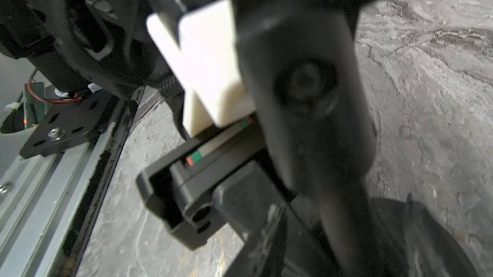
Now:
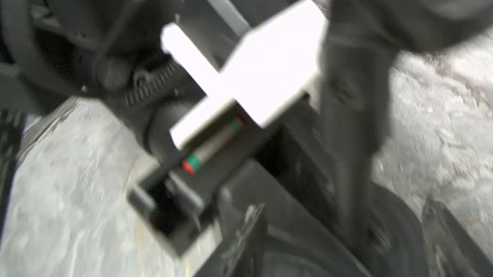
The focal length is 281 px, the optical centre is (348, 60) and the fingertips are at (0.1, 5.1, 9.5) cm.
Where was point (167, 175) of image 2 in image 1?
[170, 168]
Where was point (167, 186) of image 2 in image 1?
[171, 177]
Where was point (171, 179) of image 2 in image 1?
[171, 169]
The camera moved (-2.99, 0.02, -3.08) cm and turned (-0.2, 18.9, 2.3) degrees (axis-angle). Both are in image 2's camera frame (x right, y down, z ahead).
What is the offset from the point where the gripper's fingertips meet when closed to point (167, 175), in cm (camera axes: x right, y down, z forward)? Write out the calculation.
In image 1: (170, 168)
Lens distortion: small
With the camera's turn undone = (170, 168) rotated by (0.2, -18.9, -2.3) degrees = (6, 216)
Disparity in x = 6 − 167 = -161 px
Pixels from centre = 6 − 348 = -342 px
Depth = (focal length × move right − pixels from centre × move ahead) / disparity = (281 × (-2.99) − (-342) × (-3.08)) / (-161) = (-840.19 − 1053.36) / (-161) = -1893.55 / (-161) = 11.8 cm
Right of the camera ≈ -7.6 cm
Down from the camera ≈ 4.5 cm
Offset = (right, down, depth) − fingertips = (-7.6, 4.5, 11.8) − (0.1, 5.1, 9.5) = (-7.7, -0.6, 2.3) cm
Between the fingers? no
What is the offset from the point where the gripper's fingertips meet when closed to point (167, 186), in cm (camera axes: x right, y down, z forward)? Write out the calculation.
In image 1: (171, 177)
Lens distortion: small
With the camera's turn undone = (171, 177) rotated by (0.2, -18.9, -2.3) degrees = (8, 227)
Disparity in x = 8 − 167 = -159 px
Pixels from centre = 8 − 348 = -340 px
Depth = (focal length × move right − pixels from centre × move ahead) / disparity = (281 × (-2.99) − (-340) × (-3.08)) / (-159) = (-840.19 − 1047.2) / (-159) = -1887.39 / (-159) = 11.9 cm
Right of the camera ≈ -7.7 cm
Down from the camera ≈ 5.0 cm
Offset = (right, down, depth) − fingertips = (-7.7, 5.0, 11.9) − (0.1, 5.1, 9.5) = (-7.8, -0.1, 2.4) cm
Between the fingers? no
